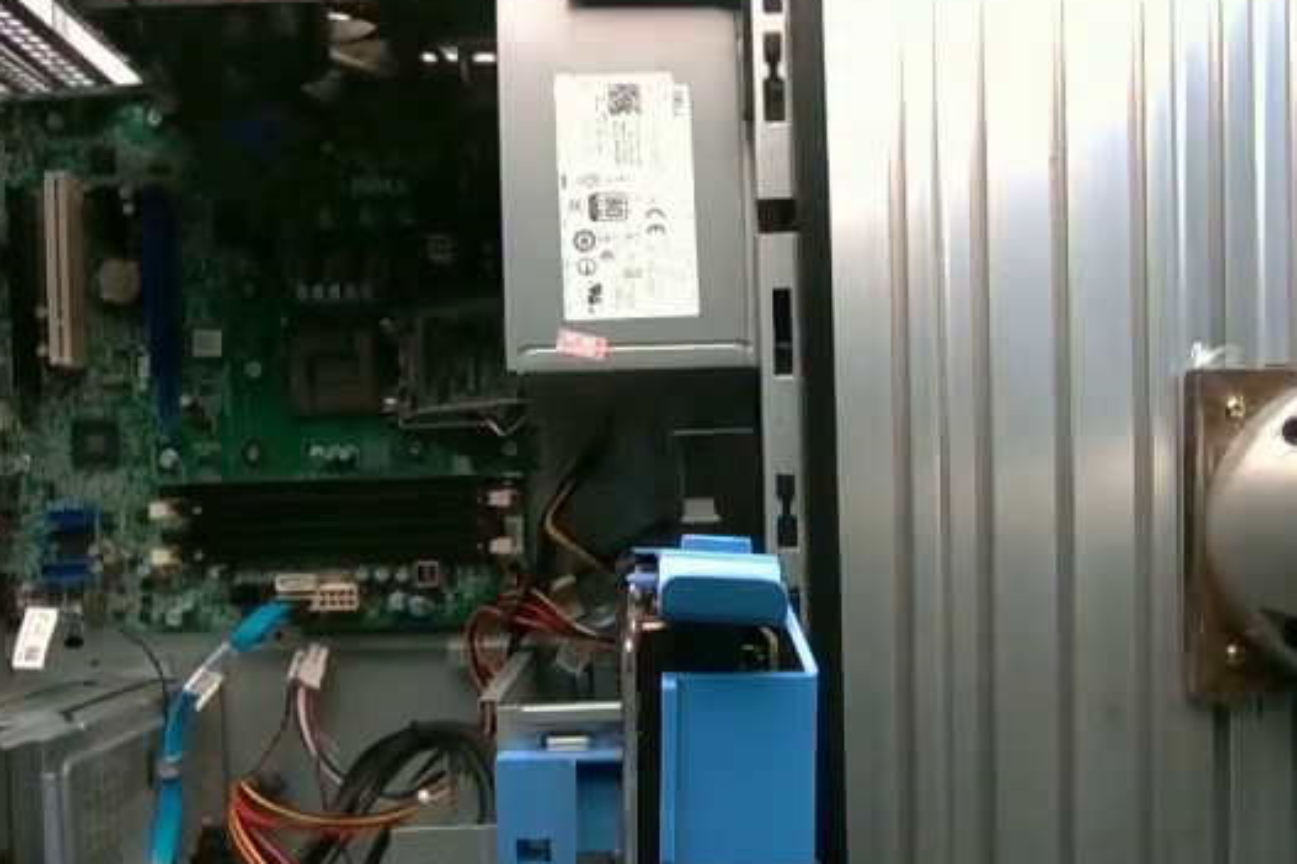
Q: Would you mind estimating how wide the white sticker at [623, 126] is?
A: Roughly 4.2 centimeters.
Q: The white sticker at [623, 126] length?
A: close to 7.7 centimeters
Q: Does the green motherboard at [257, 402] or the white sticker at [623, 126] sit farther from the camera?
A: The green motherboard is deeper.
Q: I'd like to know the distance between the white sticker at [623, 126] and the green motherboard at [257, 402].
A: 23.0 centimeters
